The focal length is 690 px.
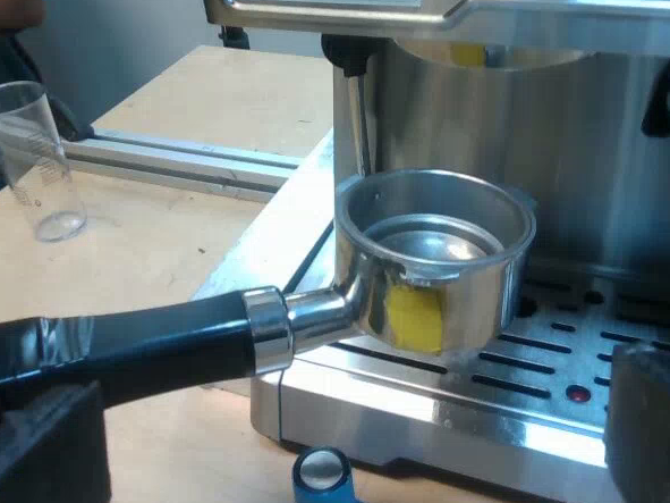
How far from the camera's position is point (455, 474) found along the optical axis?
356 mm

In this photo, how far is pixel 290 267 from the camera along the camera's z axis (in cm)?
42.1

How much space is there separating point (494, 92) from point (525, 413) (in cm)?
16.0

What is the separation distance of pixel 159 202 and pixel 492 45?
400mm

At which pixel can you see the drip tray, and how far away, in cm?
(559, 349), 34.9 cm

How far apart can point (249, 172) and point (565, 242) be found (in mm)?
267

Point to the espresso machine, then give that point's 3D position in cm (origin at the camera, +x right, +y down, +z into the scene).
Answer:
(604, 144), at (13.5, -5.3, 34.9)

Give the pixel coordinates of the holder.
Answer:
(434, 258)

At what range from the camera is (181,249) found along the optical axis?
53.0 centimetres

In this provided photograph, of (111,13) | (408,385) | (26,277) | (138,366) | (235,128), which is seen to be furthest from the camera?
(111,13)

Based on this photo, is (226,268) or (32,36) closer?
(226,268)

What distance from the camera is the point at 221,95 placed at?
2.417ft

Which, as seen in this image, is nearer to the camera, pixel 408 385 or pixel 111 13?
pixel 408 385

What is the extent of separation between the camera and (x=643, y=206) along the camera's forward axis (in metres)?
0.359

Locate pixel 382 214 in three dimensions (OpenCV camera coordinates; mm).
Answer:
(16, -12, 230)

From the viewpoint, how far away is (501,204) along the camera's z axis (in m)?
0.221

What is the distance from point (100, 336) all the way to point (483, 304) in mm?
106

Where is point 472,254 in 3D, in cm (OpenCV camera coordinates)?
(4.4, 0.1, 22.2)

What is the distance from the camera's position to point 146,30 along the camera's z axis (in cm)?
132.3

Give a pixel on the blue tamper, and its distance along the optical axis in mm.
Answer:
[323, 485], 281 mm

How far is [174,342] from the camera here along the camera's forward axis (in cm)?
19.1
